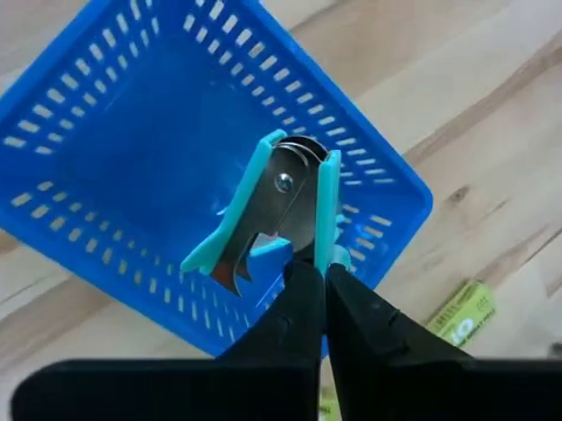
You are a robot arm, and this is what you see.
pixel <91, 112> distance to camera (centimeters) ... 19.1
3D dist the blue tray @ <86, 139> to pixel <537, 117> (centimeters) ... 33.4
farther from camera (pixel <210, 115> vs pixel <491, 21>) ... pixel <491, 21>
